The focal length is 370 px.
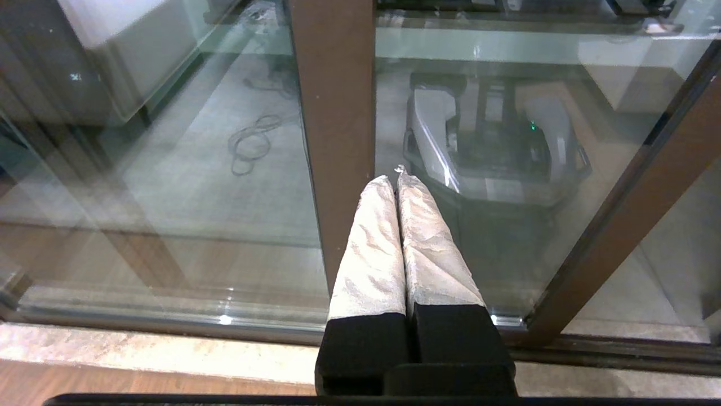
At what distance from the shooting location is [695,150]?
476 millimetres

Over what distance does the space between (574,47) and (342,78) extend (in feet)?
0.87

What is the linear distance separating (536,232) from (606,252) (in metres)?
0.13

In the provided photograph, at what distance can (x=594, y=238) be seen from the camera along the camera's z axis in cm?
62.6

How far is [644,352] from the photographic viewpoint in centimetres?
93.6

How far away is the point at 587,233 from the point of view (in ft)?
2.08

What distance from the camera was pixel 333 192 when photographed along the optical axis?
48.9 cm

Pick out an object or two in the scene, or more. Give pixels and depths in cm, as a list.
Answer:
- plain stile (338, 124): 41.1 cm

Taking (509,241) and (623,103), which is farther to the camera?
(509,241)

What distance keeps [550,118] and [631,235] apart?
295 millimetres

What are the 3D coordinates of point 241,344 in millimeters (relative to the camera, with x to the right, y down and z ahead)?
(-305, 346, 925)

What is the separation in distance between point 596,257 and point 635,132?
26.9 centimetres

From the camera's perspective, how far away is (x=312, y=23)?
33.1 centimetres

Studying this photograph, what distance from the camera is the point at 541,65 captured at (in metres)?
0.43

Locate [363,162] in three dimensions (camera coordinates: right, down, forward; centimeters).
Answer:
(0.2, -5.5, 45.2)

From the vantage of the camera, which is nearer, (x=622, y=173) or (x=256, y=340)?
(x=622, y=173)

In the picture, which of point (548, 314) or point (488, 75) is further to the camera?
point (548, 314)

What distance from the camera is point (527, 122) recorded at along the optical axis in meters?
0.49
